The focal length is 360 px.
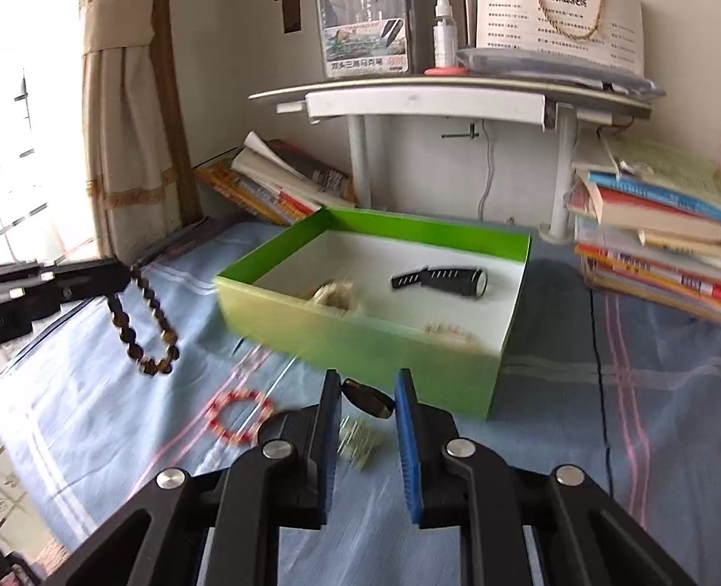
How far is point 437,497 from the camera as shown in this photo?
0.063 metres

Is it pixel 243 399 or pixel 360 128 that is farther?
pixel 360 128

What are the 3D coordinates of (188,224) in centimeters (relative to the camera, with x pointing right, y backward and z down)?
(-33.1, -62.9, -13.1)

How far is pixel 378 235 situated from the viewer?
46.2 centimetres

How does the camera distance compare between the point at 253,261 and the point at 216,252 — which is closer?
the point at 253,261

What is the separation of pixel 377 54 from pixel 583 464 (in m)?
0.514

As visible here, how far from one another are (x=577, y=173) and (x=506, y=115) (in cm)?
24.4

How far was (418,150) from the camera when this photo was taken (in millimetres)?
609

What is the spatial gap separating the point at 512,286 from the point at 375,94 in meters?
0.253

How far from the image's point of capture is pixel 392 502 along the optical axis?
0.211 metres

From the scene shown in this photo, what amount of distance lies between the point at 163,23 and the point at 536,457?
2.583 feet

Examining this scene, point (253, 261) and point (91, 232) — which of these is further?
point (91, 232)

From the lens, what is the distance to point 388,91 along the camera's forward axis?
0.310 m

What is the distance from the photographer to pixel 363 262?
0.464 meters

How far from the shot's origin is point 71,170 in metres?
0.462

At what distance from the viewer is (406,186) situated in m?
0.656

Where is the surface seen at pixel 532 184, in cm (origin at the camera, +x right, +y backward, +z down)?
(29.6, -55.2, -18.8)

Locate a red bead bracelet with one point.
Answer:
(239, 415)
